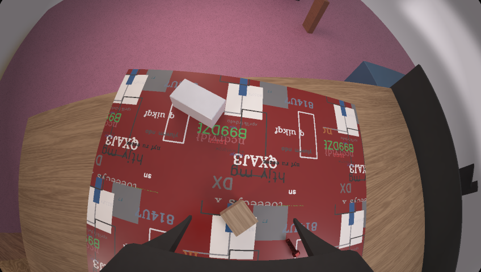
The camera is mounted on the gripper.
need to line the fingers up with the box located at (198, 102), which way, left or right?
left
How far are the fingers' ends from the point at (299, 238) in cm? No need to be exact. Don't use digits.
ten centimetres
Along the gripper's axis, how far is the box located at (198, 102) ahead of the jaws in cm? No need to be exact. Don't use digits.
six centimetres
